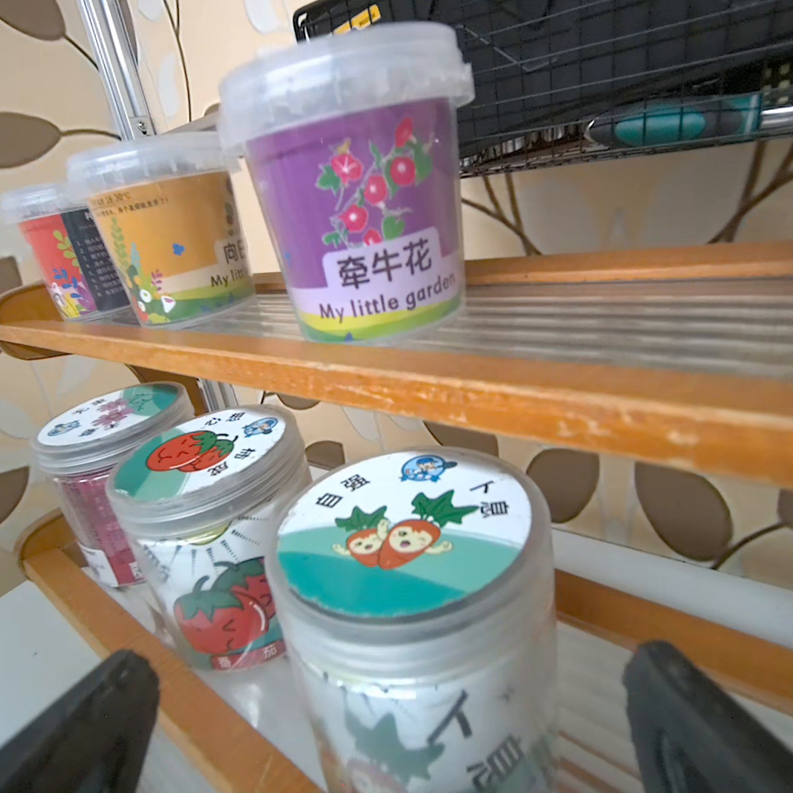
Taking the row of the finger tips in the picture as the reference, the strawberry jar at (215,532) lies above it.
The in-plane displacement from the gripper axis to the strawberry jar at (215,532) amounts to 7 cm left and 4 cm down.
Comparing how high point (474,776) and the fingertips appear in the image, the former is lower.
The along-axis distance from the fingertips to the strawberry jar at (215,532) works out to 9 cm.
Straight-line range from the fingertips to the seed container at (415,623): 2 cm.
